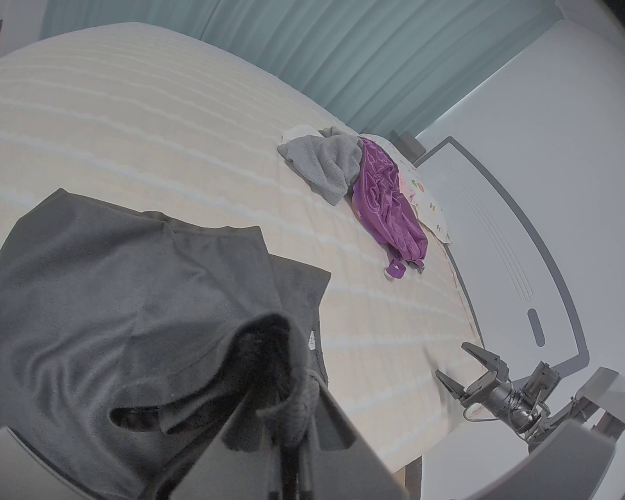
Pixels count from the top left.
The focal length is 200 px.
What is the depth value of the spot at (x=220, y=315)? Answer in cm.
Around 14.1 cm.
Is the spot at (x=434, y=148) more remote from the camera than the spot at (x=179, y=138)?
Yes.
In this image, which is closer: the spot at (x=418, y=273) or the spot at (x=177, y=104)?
The spot at (x=177, y=104).
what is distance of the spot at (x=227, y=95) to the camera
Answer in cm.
Around 40.9 cm.
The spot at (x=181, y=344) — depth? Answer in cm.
Around 11.4 cm.
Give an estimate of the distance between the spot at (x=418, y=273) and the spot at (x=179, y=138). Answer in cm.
Around 59.8 cm.
